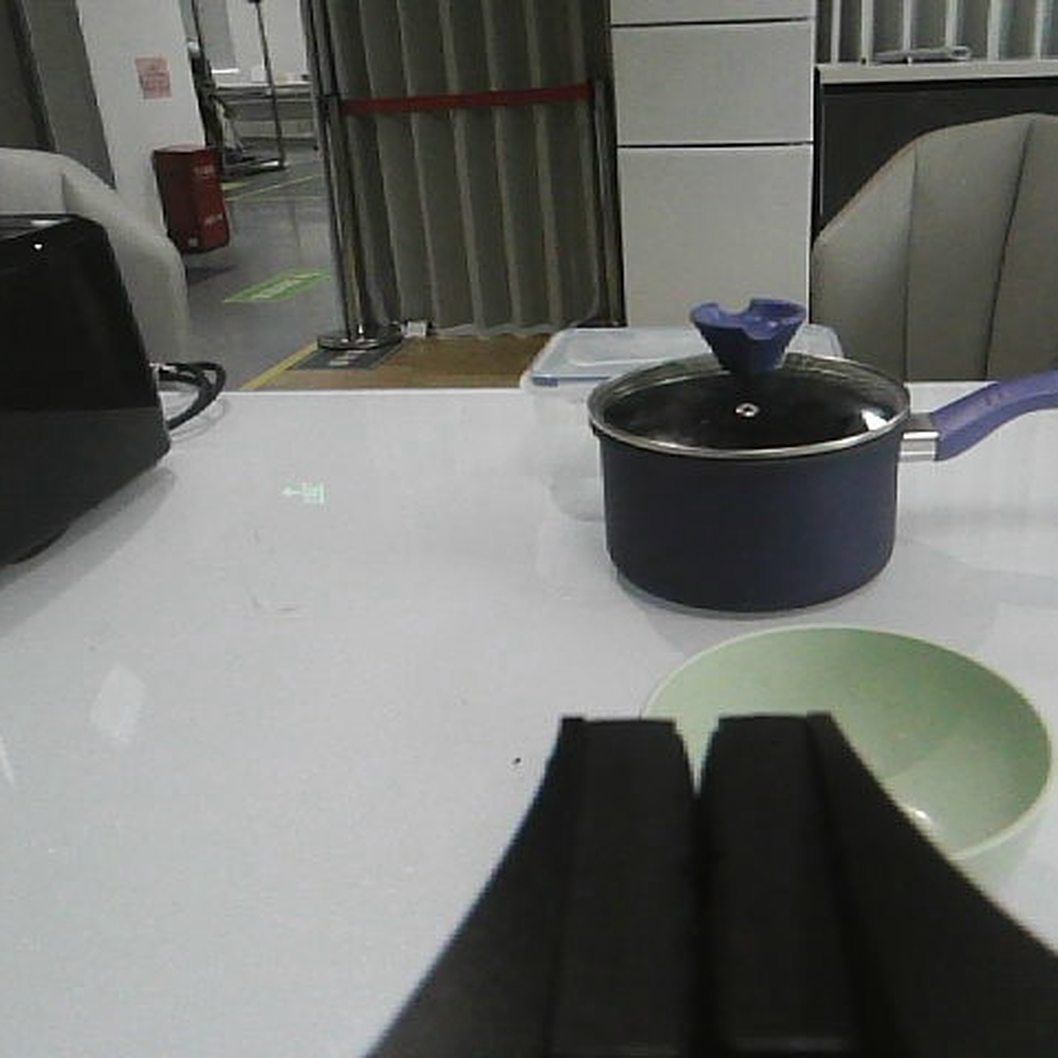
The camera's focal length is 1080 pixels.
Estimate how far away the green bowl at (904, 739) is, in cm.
37.5
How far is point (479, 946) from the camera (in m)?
0.079
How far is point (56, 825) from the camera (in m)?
0.415
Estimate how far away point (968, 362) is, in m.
1.644
